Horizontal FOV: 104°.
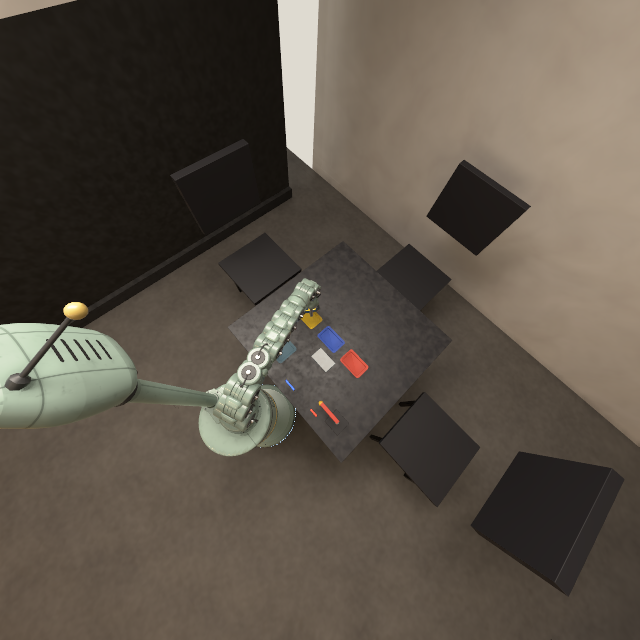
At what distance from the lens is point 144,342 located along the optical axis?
219.9 cm

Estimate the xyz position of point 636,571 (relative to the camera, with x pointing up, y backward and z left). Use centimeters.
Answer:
(-188.8, -184.1, -237.6)

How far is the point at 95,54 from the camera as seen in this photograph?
1.205m

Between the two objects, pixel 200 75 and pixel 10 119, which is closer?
pixel 10 119

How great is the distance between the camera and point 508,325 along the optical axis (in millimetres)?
2378

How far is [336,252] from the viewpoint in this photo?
173.7 cm

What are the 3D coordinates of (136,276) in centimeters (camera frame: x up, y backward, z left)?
(40.3, -227.1, 170.0)

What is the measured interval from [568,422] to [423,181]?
2496mm

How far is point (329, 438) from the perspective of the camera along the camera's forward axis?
4.313 feet

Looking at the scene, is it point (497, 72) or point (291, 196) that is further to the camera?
point (291, 196)

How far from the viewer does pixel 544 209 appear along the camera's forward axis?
1.606 metres

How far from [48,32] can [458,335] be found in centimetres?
321.9

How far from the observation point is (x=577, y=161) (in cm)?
136.3

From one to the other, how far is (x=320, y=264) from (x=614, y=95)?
1.620 m

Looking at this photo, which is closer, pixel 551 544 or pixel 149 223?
pixel 551 544

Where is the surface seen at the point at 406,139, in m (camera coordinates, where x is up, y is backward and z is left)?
(1.463, -1.987, -0.701)

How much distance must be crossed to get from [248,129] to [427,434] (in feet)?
8.813

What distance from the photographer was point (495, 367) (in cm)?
233.1

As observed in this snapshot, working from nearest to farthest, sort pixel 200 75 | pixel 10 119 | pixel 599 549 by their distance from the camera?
1. pixel 10 119
2. pixel 200 75
3. pixel 599 549

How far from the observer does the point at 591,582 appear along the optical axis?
1800mm

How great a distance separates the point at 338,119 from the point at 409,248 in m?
1.439

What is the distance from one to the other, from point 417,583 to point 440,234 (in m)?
2.764

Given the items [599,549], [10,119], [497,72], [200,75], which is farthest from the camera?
[599,549]
